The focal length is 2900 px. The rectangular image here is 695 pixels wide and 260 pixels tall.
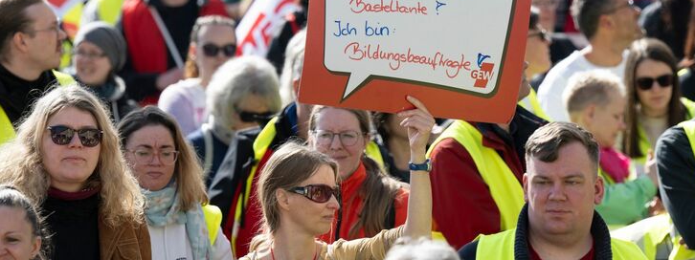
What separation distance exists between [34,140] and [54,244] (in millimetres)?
530

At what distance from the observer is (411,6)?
438 inches

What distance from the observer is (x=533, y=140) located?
11.2m

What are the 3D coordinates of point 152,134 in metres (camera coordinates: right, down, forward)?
(-0.86, 0.02, 12.82)

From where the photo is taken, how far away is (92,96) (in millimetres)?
11783

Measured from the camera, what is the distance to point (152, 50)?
21.1 metres

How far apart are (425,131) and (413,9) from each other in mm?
525

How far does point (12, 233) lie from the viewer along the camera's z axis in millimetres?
10237

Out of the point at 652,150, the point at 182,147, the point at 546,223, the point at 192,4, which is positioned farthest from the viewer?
the point at 192,4

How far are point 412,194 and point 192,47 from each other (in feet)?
28.2

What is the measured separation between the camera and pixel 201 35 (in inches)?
749

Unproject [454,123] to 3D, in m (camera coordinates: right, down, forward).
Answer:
(0.48, -0.03, 12.90)

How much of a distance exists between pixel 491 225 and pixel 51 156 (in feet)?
6.74

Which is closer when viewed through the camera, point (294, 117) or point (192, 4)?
point (294, 117)

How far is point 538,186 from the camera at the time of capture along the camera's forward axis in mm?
10996

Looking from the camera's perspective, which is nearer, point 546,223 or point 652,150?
point 546,223

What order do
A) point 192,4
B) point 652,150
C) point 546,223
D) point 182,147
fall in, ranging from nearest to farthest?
point 546,223
point 182,147
point 652,150
point 192,4

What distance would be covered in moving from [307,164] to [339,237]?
1.53 m

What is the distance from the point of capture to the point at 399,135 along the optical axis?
15.2 metres

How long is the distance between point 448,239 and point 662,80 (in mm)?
4420

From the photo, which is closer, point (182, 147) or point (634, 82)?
point (182, 147)

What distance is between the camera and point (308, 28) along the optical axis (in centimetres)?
1100

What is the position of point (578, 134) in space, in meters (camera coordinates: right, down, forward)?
(0.89, 0.02, 11.17)
